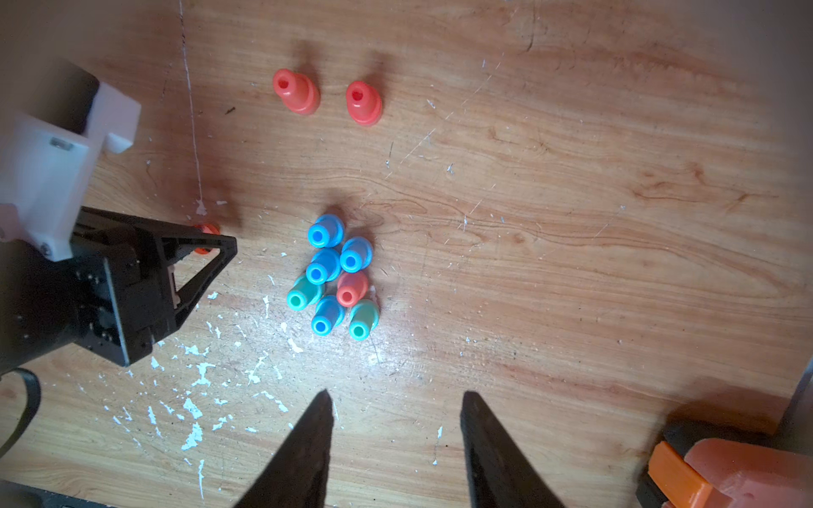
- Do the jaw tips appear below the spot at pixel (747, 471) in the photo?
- No.
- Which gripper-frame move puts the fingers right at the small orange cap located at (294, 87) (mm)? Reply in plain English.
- 73 millimetres to the left, 92 millimetres up and 159 millimetres forward in the gripper frame.
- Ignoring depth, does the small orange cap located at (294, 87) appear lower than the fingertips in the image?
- No.
